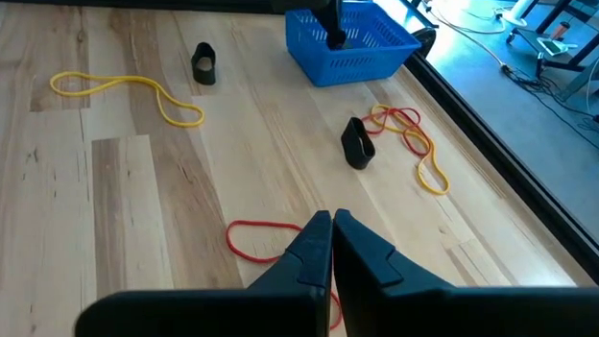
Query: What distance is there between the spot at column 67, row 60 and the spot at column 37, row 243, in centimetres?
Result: around 20.0 cm
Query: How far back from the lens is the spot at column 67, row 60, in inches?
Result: around 12.3 in
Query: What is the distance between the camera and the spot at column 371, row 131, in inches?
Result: around 13.8 in
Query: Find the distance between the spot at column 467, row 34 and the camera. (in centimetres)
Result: around 282.6 cm
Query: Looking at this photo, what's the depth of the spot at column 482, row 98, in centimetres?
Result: around 216.4 cm
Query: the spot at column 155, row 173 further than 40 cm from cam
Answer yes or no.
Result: no
